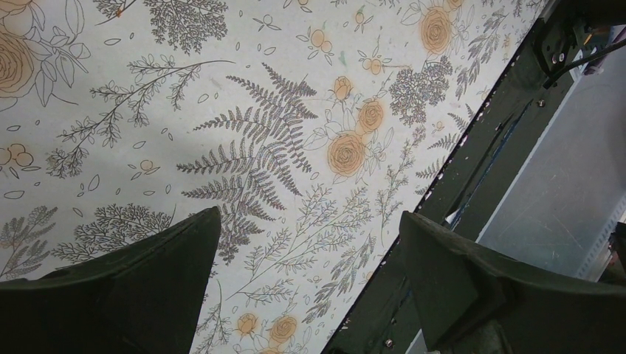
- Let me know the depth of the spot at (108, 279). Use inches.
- That's 3 inches.
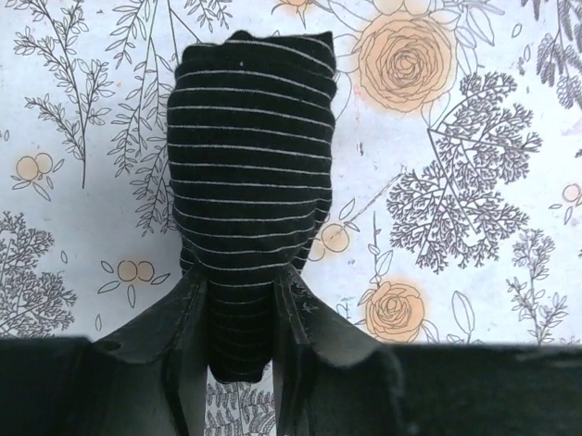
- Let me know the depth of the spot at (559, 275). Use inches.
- That's 7 inches.
